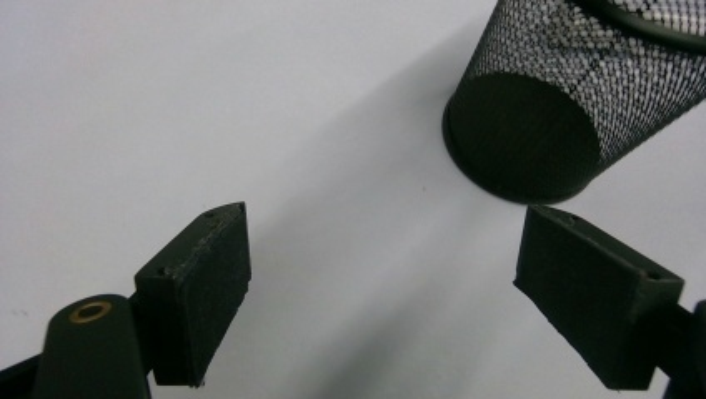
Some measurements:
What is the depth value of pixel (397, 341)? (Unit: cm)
Close to 15.2 centimeters.
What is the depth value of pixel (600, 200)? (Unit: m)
It's about 0.186 meters away.
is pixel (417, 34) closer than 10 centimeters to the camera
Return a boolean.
False
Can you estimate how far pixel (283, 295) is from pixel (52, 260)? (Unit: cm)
Close to 10.5 centimeters.
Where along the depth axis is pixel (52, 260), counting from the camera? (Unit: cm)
Depth: 16.0 centimeters.
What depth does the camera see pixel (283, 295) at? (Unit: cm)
Its depth is about 15.8 centimeters.
